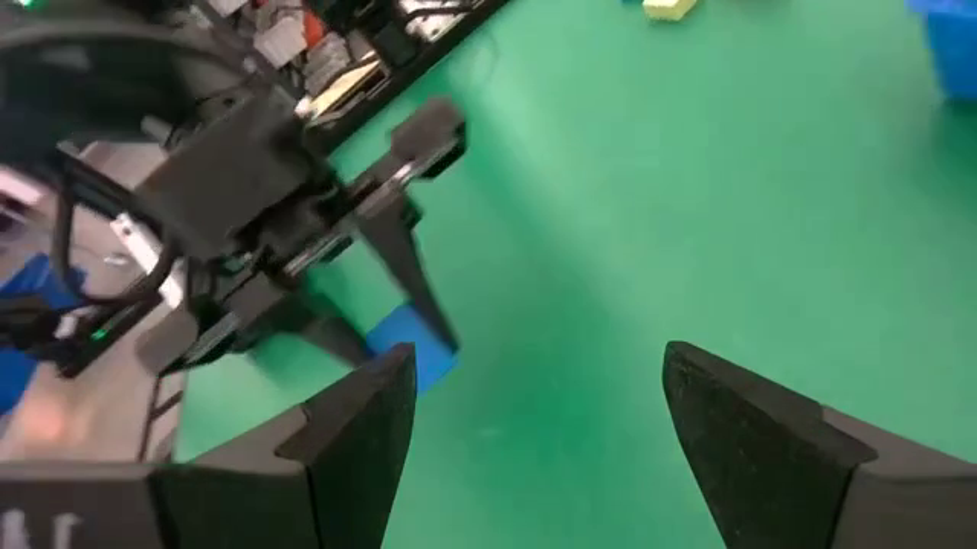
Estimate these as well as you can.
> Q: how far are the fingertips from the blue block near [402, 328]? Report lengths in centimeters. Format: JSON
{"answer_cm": 14.5}
